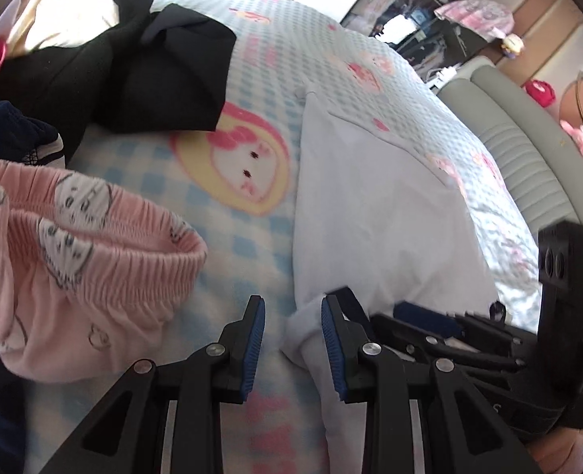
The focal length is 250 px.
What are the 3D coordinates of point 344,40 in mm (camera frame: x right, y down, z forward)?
(187, -695, 649)

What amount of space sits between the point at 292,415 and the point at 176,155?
17.7 cm

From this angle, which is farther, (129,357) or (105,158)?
(105,158)

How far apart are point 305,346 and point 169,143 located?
16.1 centimetres

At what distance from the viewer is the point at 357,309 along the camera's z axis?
13.5 centimetres

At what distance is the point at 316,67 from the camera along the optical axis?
0.417m

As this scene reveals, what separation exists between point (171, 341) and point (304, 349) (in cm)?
6.7

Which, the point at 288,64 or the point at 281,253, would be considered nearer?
the point at 281,253

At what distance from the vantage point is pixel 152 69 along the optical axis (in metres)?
0.131

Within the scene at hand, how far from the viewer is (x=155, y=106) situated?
0.442ft

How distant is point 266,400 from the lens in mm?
102

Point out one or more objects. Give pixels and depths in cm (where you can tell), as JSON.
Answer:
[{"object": "white garment", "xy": [377, 214], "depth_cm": 22.9}, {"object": "black garment", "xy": [145, 75], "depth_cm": 12.9}, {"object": "checked cartoon blanket", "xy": [225, 254], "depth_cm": 13.6}, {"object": "pink smocked garment", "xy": [77, 254]}]

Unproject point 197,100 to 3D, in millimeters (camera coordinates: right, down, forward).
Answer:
(-66, -97, 145)

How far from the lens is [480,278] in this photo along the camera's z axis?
0.291 m

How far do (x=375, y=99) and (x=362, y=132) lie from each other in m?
0.271

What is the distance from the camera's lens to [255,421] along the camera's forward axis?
0.304 feet

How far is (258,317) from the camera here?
0.337 ft

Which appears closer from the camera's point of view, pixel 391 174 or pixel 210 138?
pixel 210 138
